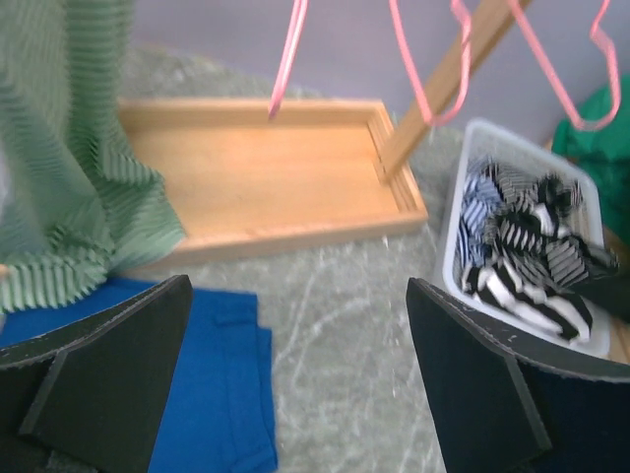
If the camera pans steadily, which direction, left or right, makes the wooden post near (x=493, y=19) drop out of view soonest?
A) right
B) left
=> B)
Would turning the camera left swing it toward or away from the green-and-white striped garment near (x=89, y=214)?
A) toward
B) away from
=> A)
